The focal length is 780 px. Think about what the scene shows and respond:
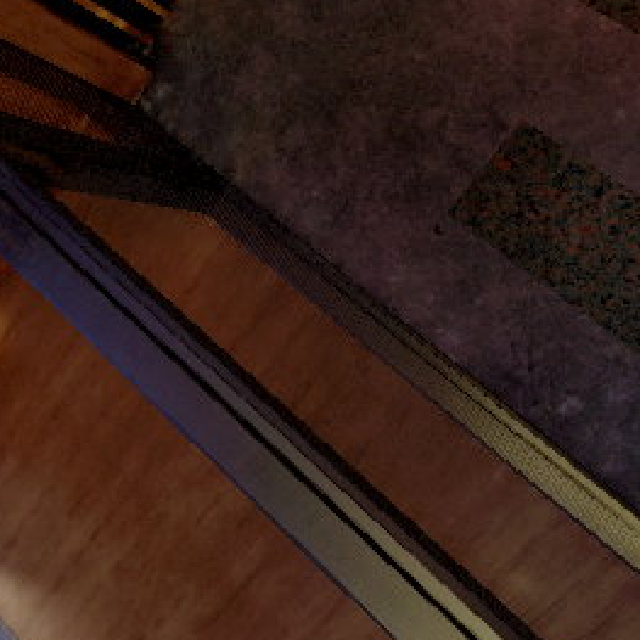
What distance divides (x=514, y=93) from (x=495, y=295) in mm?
880

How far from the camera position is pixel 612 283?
3508 millimetres

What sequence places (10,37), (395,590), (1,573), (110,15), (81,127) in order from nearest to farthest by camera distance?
(395,590) < (10,37) < (110,15) < (81,127) < (1,573)

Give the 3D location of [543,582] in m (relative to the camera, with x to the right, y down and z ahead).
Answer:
(0.93, 1.14, 3.64)

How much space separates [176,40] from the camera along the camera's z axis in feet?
13.2

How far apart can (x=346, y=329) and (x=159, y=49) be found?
1.80m

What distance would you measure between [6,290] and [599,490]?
3277 mm

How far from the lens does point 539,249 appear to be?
3580 millimetres

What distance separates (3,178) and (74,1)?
2056 mm

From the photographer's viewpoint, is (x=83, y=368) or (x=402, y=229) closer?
(x=402, y=229)

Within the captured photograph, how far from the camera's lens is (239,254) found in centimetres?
398

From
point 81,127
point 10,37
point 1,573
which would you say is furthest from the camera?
point 1,573

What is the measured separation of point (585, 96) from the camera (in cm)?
350

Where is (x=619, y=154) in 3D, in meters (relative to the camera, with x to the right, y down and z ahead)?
(1.19, -0.68, 3.47)

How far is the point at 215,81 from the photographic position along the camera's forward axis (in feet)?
13.0

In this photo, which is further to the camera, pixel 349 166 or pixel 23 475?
pixel 23 475

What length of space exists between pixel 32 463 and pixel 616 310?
125 inches

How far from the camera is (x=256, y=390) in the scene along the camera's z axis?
1819 millimetres

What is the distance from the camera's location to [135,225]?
4.16 m

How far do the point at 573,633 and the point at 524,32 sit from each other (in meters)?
2.59

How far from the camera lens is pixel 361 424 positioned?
384 cm

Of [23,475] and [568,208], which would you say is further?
[23,475]

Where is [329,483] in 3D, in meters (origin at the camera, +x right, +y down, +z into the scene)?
(0.01, 0.35, 1.73)
